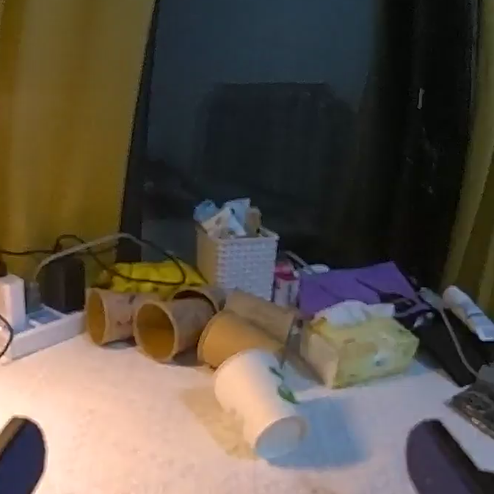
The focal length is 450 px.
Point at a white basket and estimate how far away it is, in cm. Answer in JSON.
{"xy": [239, 260], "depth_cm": 64.0}
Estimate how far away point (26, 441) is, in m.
0.102
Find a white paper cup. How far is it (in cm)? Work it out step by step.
Position in the image: (247, 383)
Opposite edges: (235, 354), (282, 455)
Span in pixels = √((282 − 235)² + (455 − 354)²) = 111 px
Physical span ≈ 10.0 cm
Distance = focal length × physical span / span in pixels = 450 × 10.0 / 111 = 40.5 cm
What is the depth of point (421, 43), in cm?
98.0
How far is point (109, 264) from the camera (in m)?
0.641
